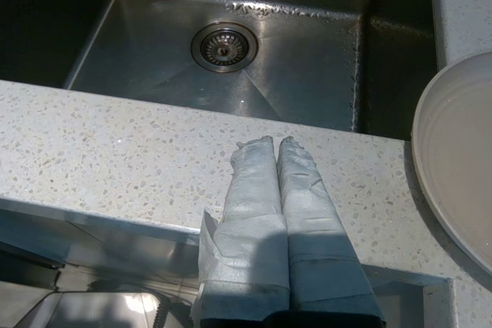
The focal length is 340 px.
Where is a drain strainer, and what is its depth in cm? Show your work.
Pixel: (225, 45)
Opposite edges: (191, 47), (256, 47)
Apparent span = 256 − 191 = 65 px
Real span ≈ 11.7 cm
Depth = focal length × real span ÷ apparent span = 340 × 11.7 ÷ 65 = 61.2 cm
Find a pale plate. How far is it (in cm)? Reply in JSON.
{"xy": [484, 109], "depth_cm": 25.9}
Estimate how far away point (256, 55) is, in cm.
59.2
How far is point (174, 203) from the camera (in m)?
0.242
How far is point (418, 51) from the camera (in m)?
0.366
